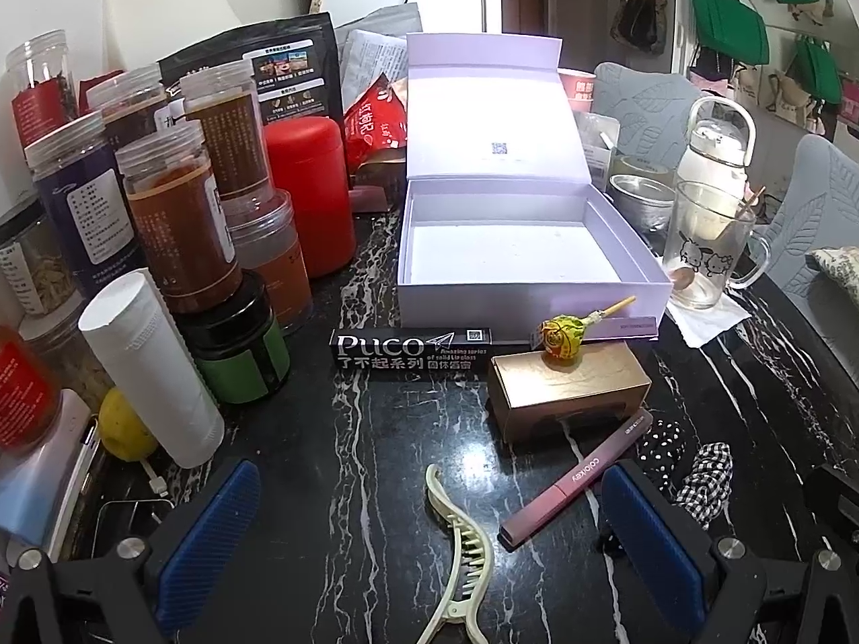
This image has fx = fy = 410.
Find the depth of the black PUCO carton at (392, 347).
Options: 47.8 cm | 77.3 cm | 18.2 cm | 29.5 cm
29.5 cm

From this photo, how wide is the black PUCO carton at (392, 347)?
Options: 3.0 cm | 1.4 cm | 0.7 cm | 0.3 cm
3.0 cm

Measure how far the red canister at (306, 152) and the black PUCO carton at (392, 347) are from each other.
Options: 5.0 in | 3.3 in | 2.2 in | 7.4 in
7.4 in

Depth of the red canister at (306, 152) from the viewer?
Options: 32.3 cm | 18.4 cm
32.3 cm

